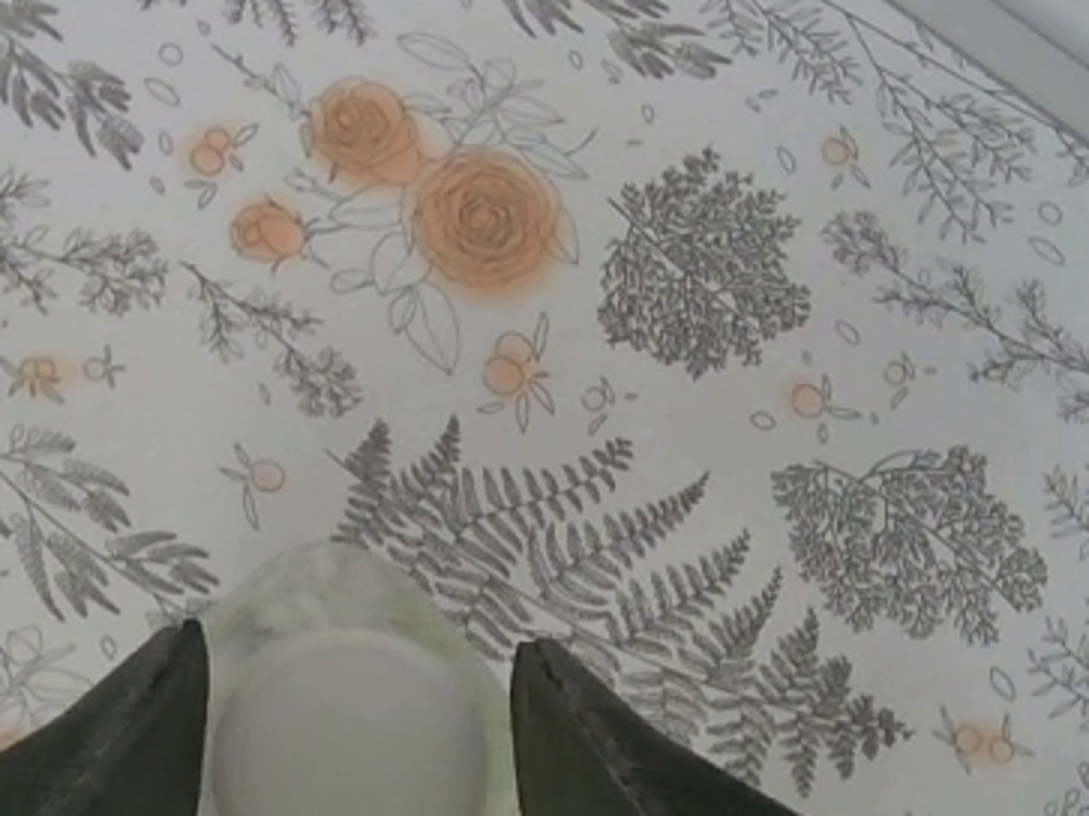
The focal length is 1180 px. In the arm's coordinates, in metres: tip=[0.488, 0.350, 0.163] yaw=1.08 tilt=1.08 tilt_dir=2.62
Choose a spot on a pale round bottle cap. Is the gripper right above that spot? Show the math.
Pale round bottle cap: at (346, 766)
Where the gripper would land: (356, 659)
Offset right in the image ~ -0.001 m
Offset up in the image ~ -0.014 m
Image right, in the arm's axes = (cos(yaw), sin(yaw)) = (cos(1.08), sin(1.08)) = (0.471, 0.882)
Image up, in the arm's axes = (-sin(yaw), cos(yaw)) = (-0.882, 0.471)
Move = offset right * image right + offset up * image up = -0.001 * (0.471, 0.882) + (-0.014) * (-0.882, 0.471) = (0.012, -0.007) m
Goal = tip + move = (0.488, 0.350) + (0.012, -0.007) = (0.500, 0.343) m
Length of the move = sqrt(0.012**2 + (-0.007)**2) = 0.014 m
Lined up (within 0.02 m)? 0.014 < 0.02, so yes
